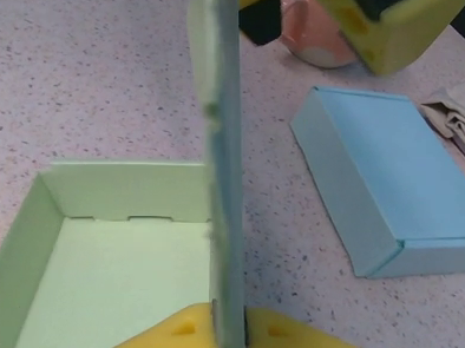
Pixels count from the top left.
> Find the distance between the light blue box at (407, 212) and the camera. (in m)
~0.30 m
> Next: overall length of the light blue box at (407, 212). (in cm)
~17 cm
